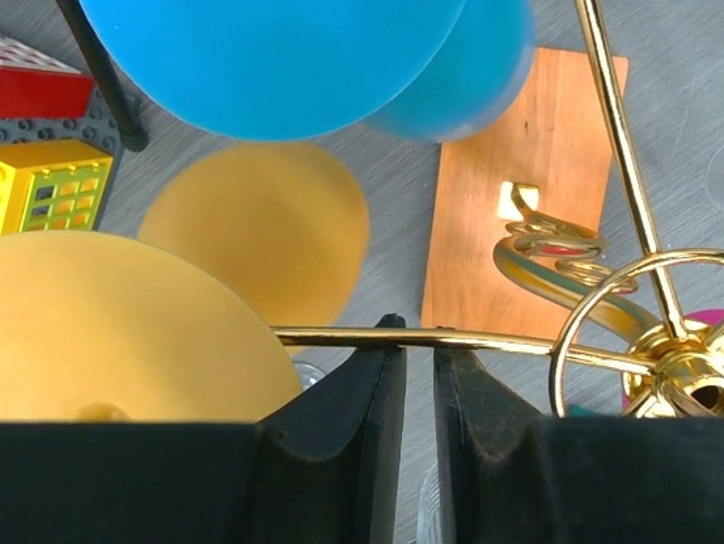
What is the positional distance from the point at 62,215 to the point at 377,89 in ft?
1.285

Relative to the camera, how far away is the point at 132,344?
0.357ft

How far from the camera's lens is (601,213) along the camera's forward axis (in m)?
0.407

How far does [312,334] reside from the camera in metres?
0.137

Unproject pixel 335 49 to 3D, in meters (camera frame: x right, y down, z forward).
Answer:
(-0.004, -0.038, 0.097)

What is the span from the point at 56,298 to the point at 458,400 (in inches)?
2.97

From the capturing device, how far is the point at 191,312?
109mm

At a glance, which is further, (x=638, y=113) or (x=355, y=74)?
(x=638, y=113)

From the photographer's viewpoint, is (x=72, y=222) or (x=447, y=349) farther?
(x=72, y=222)

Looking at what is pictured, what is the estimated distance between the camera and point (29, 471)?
0.114ft

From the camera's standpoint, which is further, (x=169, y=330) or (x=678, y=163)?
(x=678, y=163)

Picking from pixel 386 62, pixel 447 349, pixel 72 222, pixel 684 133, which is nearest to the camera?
pixel 386 62

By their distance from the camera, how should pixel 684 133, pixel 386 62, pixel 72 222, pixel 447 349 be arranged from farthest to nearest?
pixel 72 222 > pixel 684 133 > pixel 447 349 > pixel 386 62

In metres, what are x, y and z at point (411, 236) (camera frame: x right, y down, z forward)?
(0.040, -0.028, 0.439)

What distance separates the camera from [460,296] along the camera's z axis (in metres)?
0.425

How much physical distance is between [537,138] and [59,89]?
0.334m

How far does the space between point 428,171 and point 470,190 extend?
1.52 inches

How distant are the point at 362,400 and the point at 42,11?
0.475m

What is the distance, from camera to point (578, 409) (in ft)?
1.458

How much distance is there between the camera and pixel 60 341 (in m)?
0.110

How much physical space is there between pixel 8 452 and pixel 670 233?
448mm

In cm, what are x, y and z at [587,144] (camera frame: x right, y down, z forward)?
(15.9, -8.9, 38.1)

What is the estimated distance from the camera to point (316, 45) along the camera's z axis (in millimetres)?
97
